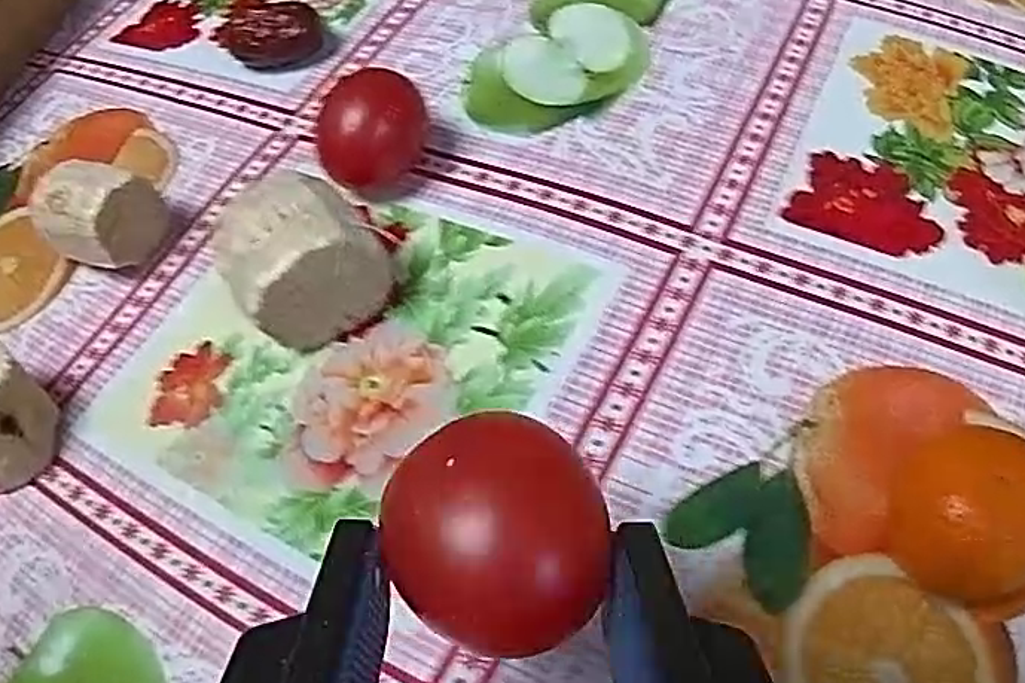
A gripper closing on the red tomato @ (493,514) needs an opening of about 28 millimetres.
